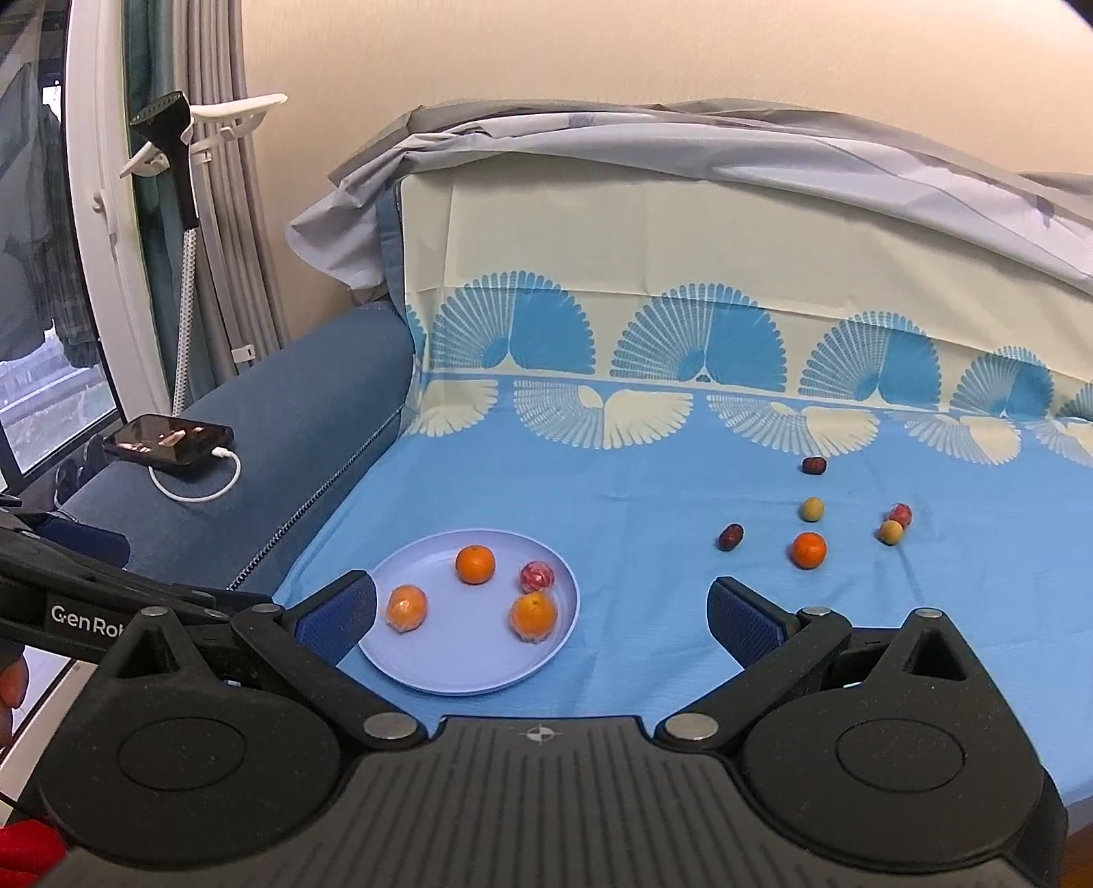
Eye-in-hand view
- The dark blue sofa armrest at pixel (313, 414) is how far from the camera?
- 56.5 centimeters.
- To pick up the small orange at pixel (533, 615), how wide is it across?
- 3.9 centimeters.
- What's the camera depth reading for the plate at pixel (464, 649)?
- 40.5 centimeters.
